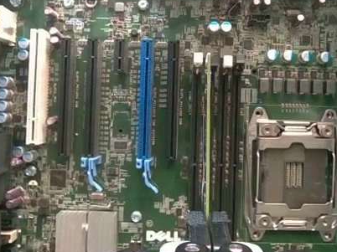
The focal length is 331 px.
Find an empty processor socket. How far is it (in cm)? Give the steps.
Pixel: (294, 175)
Edge pixels: (293, 230), (294, 120)
Span in pixels = sqrt((294 - 293)**2 + (230 - 120)**2) = 110 px
Physical span ~ 8.5 cm
Depth = focal length * physical span / span in pixels = 331 * 8.5 / 110 = 25.6 cm
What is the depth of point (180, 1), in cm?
26.2
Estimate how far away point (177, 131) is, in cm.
25.6
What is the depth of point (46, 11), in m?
0.249
